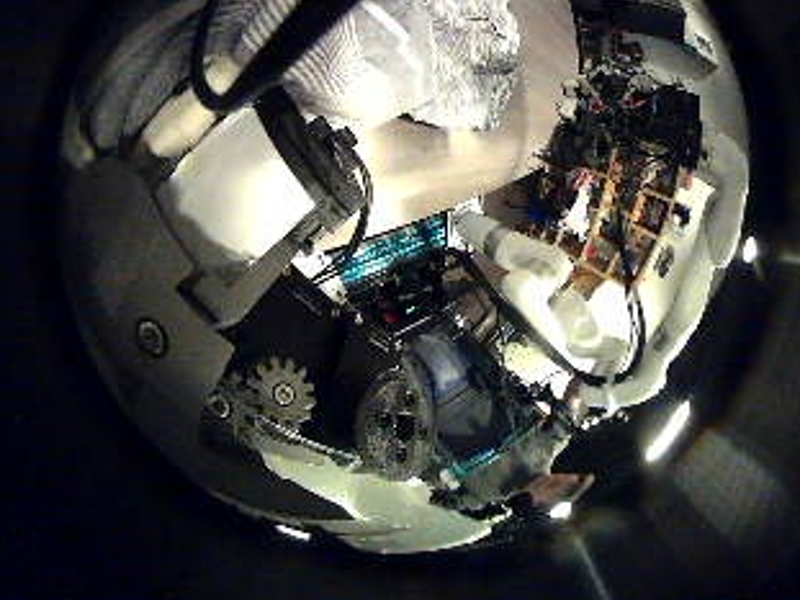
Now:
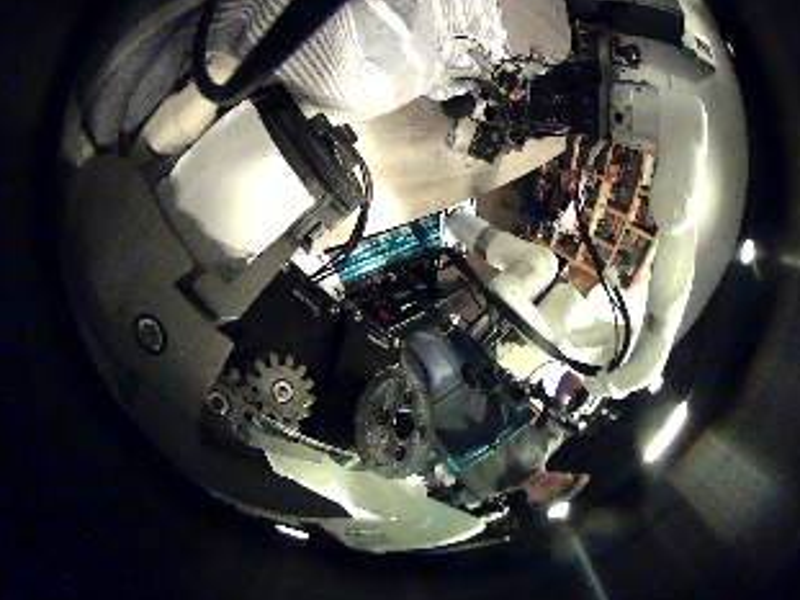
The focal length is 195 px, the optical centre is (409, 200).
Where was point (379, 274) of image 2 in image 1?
[382, 276]
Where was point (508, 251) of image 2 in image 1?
[519, 250]
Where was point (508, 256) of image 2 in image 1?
[520, 256]
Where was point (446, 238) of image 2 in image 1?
[453, 238]
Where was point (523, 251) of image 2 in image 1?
[535, 250]
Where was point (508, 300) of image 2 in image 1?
[515, 301]
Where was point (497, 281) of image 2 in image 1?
[506, 282]
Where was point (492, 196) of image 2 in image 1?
[495, 196]
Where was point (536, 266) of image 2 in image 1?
[551, 265]
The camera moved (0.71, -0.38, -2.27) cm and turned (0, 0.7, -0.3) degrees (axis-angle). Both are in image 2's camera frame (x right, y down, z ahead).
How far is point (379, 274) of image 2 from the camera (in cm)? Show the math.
Same point in image 1: (382, 276)
Lens distortion: small
Corrected for the turn = (382, 276) rotated by (0, -0.7, 0.3) degrees = (379, 276)
Disparity in y = 276 − 274 = 2 px, too small to triangulate
Depth ≈ 53.6 cm
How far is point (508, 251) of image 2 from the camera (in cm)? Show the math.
Same point in image 1: (519, 250)
Lens distortion: too large to triangulate
Depth ≈ 41.2 cm
